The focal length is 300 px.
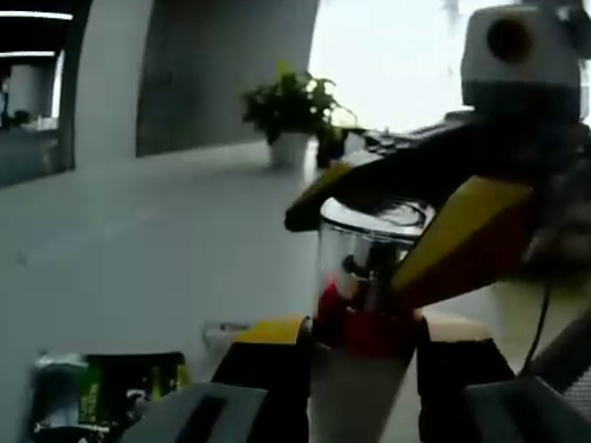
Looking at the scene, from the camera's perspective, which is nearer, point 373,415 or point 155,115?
point 373,415

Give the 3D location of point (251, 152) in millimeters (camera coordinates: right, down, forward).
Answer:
(-205, -305, 1291)

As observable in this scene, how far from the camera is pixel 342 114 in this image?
3.374 ft

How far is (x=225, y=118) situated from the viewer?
2.553 meters

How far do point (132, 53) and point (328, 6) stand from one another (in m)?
1.797

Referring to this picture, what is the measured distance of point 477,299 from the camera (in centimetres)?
30.1

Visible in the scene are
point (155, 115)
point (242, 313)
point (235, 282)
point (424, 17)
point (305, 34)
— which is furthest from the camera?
point (155, 115)

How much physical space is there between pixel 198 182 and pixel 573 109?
2.529 ft

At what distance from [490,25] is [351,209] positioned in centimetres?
12.5

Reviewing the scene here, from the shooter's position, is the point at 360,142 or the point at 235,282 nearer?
the point at 235,282

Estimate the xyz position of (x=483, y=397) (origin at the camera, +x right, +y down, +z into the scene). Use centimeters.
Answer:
(4.1, 4.3, 5.0)

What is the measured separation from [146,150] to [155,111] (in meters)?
0.440

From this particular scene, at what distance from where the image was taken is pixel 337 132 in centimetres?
99.2

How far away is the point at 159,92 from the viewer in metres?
2.665

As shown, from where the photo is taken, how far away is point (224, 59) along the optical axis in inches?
93.75

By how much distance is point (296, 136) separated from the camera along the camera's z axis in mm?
936

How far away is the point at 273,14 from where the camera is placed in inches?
84.07
